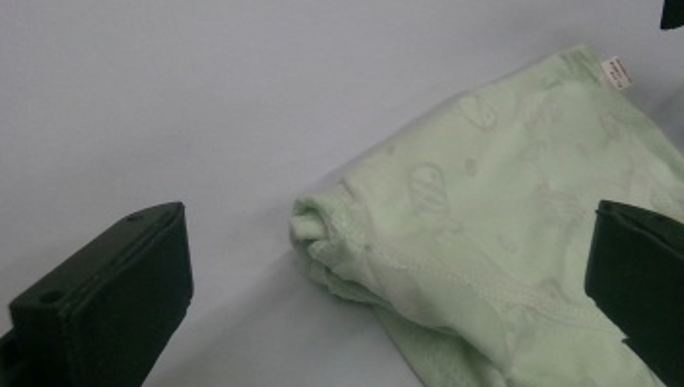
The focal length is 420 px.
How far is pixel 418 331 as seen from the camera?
0.444 ft

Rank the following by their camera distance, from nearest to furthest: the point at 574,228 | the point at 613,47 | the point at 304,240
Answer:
the point at 304,240 → the point at 574,228 → the point at 613,47

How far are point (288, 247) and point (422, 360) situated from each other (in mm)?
56

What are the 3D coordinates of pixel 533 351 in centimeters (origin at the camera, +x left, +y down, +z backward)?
(-6.5, 5.4, -14.3)

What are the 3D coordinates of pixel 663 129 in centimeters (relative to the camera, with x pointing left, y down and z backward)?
(-19.3, -3.9, -25.0)

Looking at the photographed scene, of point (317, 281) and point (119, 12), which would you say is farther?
point (119, 12)

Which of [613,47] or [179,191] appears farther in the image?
[613,47]

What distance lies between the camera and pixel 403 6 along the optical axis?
0.257 m

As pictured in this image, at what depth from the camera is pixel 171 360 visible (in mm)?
115

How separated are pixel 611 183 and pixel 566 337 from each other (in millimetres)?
95

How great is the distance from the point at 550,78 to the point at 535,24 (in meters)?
0.080

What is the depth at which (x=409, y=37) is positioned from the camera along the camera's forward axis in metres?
0.237

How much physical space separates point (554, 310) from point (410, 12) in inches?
7.35

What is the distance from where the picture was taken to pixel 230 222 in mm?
144

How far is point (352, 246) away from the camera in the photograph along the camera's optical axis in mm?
123

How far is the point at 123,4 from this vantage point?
7.75 inches

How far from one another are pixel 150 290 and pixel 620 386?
15.5 cm

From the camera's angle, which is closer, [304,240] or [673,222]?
[673,222]

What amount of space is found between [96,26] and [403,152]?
145 millimetres

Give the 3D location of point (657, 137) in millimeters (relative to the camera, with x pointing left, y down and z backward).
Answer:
(-181, -32, -239)

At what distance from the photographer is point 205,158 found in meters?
0.157

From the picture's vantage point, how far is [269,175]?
159mm

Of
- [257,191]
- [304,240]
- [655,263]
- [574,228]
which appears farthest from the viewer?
[574,228]
